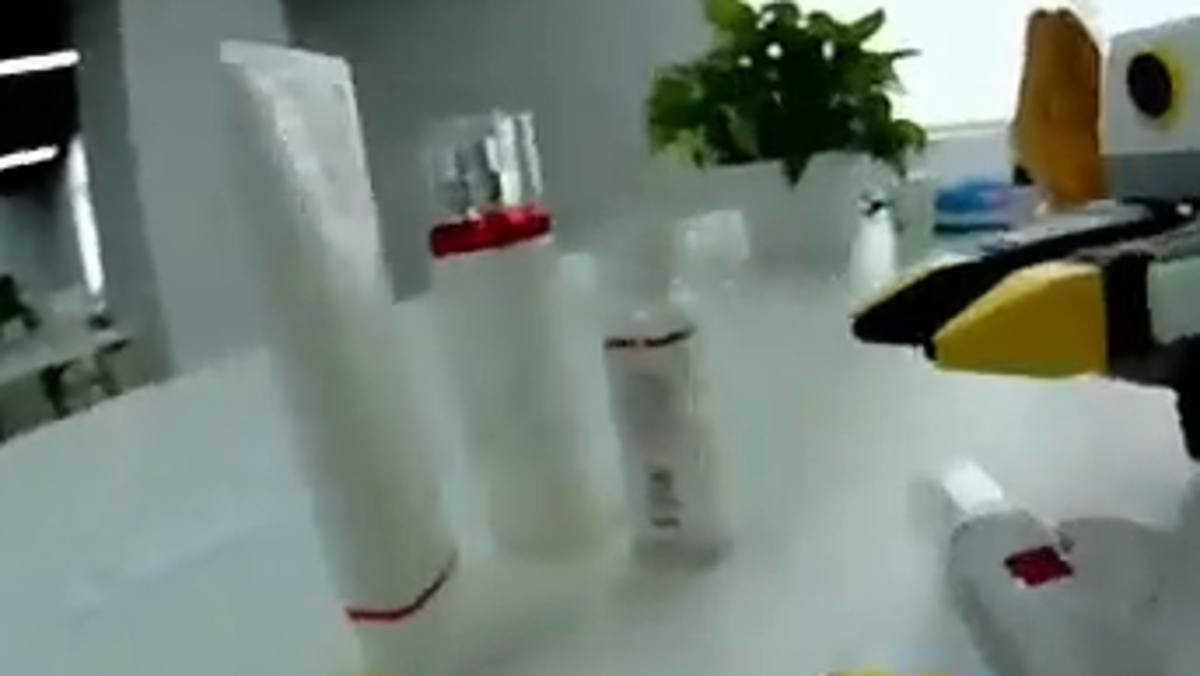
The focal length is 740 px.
Query: After rotating the image a quarter turn to the right, would the white tube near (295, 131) sit below or above the smaller white bottle near (652, 352)?
Result: Above.
Query: A box must be placed so both the potted plant and the white tube are to its left in the image. Which one should it sit just beside, the potted plant or the white tube?
Result: The potted plant.
Query: Which side should I shove the potted plant from, right or left, so it slides out of the frame across the more distant side edge?
Result: Right.
